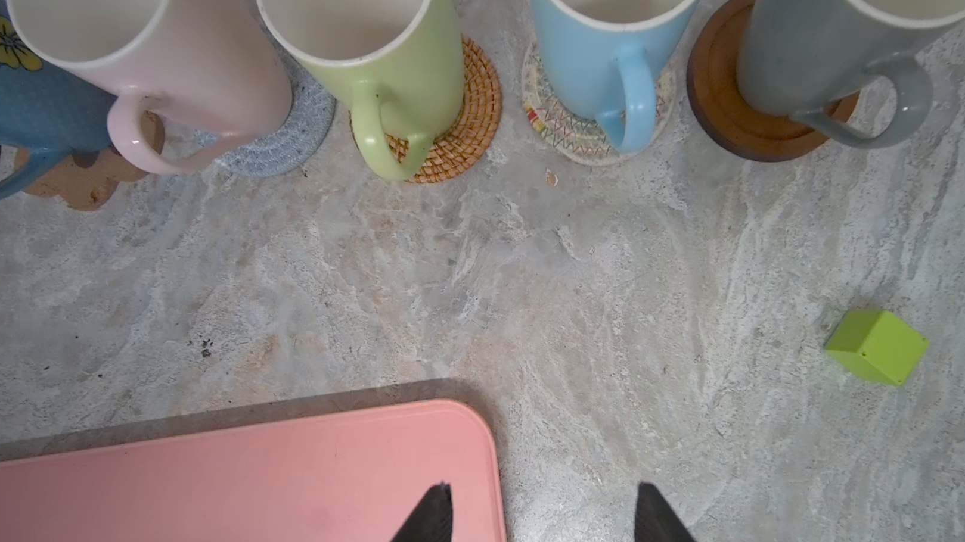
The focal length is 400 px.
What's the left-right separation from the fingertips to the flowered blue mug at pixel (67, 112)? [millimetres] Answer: 302 millimetres left.
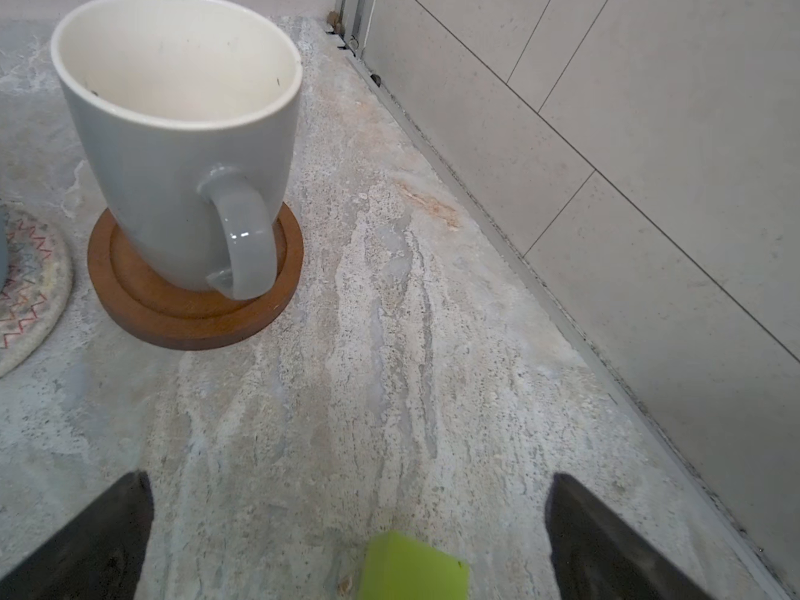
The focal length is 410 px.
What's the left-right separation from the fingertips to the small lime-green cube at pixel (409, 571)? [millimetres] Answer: 22 millimetres right.
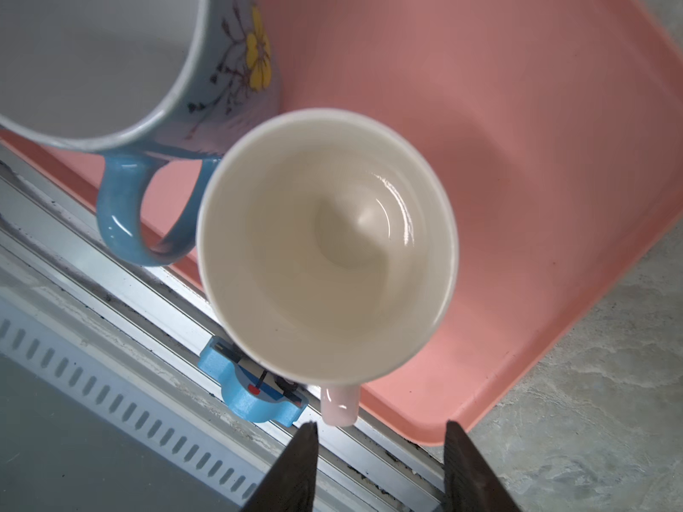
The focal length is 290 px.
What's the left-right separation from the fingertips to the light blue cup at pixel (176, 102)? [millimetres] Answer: 56 millimetres left.
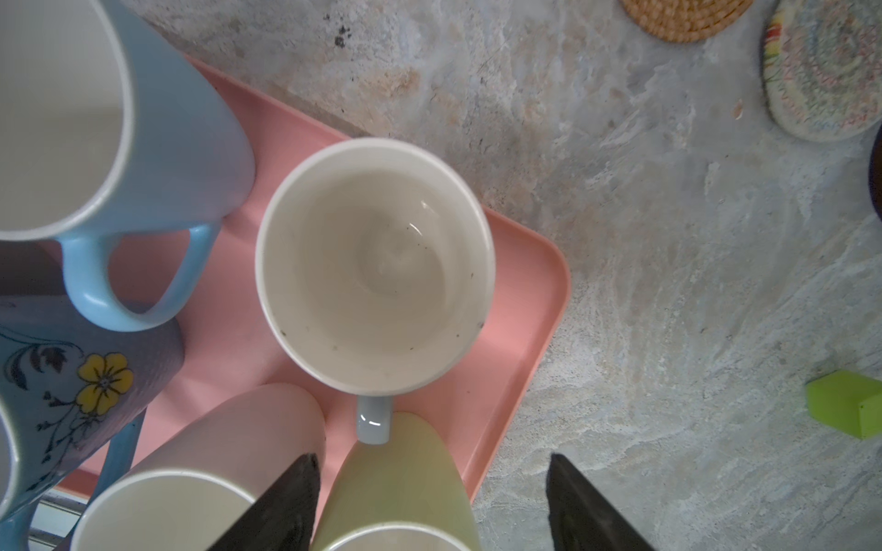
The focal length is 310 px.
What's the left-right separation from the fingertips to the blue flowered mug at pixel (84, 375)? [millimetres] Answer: 144 millimetres left.
